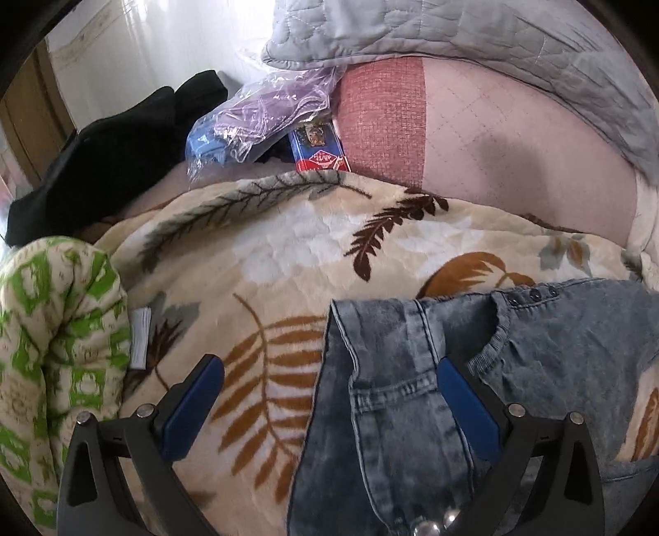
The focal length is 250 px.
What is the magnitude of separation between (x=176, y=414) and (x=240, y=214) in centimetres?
20.2

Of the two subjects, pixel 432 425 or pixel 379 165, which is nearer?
pixel 432 425

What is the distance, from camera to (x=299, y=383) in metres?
0.168

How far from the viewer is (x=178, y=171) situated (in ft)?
1.034

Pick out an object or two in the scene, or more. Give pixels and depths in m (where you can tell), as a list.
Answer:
- pants (412,371): 0.151 m
- plastic bag (263,111): 0.250 m
- grey quilt (453,37)
- blue box (317,150): 0.280 m
- cream leaf-print blanket (288,256): 0.227 m
- green-and-white quilt roll (54,330)

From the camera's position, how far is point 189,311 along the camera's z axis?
0.196 meters

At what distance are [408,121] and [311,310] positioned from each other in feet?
0.734

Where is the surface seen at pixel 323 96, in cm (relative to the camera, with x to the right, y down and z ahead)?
(-0.6, -22.8, 24.6)

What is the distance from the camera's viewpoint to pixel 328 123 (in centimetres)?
26.9

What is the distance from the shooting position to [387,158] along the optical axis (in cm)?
25.7

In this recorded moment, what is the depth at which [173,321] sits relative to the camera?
19.0 cm

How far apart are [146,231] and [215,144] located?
138mm

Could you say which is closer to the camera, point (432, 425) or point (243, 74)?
point (432, 425)

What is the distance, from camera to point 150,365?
0.169 m

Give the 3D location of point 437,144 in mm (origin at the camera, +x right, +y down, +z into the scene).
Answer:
(119, -152, 227)

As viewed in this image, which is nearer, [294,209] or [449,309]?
[449,309]

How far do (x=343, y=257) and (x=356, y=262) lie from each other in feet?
0.039

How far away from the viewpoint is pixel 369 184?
24.9cm
